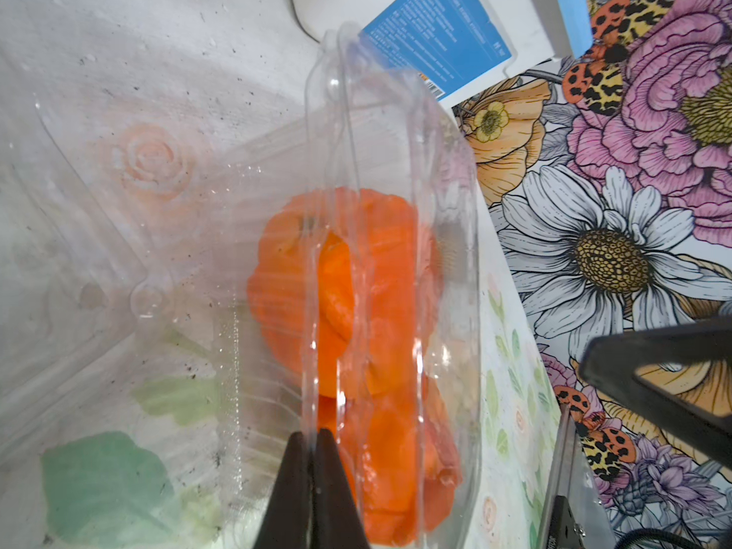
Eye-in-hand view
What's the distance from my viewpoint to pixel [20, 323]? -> 4 in
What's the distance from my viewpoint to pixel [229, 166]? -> 7 in
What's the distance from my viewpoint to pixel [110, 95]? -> 5 in
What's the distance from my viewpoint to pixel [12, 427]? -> 4 in
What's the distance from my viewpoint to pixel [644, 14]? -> 21 in
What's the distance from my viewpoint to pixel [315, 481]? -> 3 in
